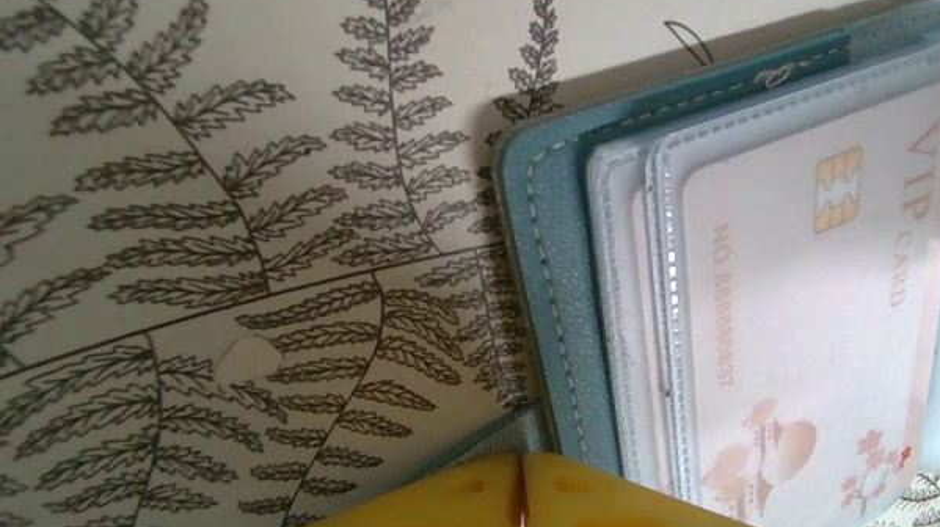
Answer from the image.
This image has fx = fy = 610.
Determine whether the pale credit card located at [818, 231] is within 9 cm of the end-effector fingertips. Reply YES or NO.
YES

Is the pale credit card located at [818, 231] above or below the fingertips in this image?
above

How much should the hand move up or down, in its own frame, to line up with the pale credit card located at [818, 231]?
up by 3.6 cm

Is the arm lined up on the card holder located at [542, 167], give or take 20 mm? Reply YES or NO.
NO

